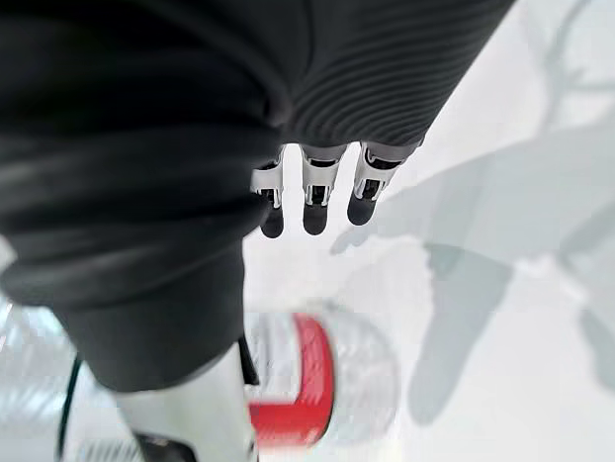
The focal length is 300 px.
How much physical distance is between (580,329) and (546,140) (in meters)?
0.07

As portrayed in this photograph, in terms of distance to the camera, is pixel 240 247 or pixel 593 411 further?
pixel 593 411

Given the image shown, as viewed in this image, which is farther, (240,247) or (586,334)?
(586,334)

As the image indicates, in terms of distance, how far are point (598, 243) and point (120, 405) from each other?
13.7cm

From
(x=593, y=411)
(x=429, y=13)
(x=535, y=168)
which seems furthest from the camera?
(x=535, y=168)

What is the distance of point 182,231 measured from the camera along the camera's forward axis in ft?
0.16

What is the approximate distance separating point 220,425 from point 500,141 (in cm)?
14.0

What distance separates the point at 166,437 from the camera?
0.06 m

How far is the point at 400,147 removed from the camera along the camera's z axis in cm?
10.0

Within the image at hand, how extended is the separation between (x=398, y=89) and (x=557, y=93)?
0.09 metres

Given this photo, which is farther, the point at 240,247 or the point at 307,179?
the point at 307,179

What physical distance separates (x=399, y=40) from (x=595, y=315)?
3.80 inches

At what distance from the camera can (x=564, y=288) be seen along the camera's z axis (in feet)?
0.32

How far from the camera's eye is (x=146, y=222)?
46 millimetres

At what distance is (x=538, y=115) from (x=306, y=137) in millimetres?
96

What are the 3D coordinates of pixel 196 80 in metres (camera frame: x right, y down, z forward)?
(-0.016, -0.021, 0.043)

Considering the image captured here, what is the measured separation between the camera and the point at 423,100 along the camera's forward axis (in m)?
0.08

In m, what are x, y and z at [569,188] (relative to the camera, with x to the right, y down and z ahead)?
(0.088, -0.014, 0.103)

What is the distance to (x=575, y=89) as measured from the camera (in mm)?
115

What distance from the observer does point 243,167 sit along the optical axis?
54 mm

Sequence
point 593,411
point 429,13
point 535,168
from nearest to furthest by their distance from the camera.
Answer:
point 429,13 → point 593,411 → point 535,168

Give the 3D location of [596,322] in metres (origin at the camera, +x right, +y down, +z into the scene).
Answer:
(0.085, 0.027, 0.089)

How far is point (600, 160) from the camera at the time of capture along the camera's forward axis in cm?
10.0
